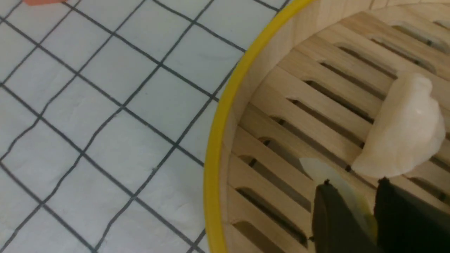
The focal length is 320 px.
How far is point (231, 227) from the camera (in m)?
0.159
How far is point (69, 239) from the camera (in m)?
0.198
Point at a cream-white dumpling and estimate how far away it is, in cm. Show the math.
Pixel: (400, 133)
Opposite edges: (385, 177), (431, 84)
Apparent size = √((431 - 385)² + (177 - 84)²) = 104 px
Actual size ≈ 4.8 cm
Distance from the camera = focal length · actual size / apparent size = 320 · 4.8 / 104 = 14.8 cm
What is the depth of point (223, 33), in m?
0.229
